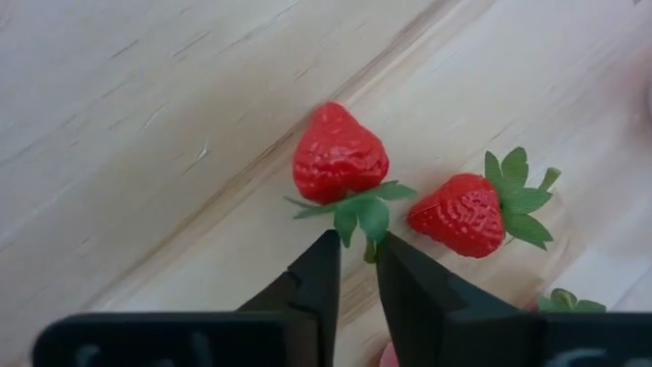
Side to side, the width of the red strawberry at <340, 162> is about 3cm.
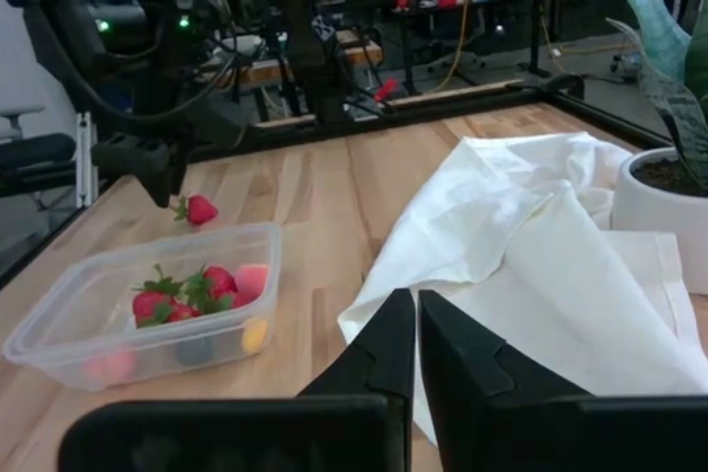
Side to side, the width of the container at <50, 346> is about 17cm.
